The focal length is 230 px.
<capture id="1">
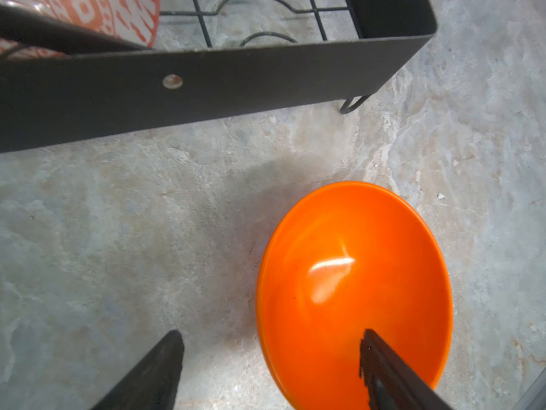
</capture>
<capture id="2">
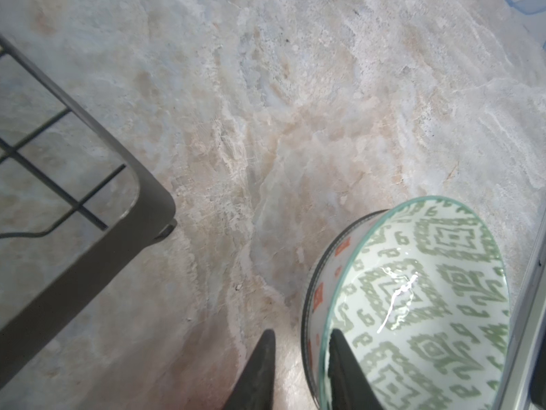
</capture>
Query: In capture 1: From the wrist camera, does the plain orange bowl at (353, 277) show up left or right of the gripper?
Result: right
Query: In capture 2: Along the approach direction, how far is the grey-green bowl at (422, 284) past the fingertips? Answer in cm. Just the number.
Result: 5.1
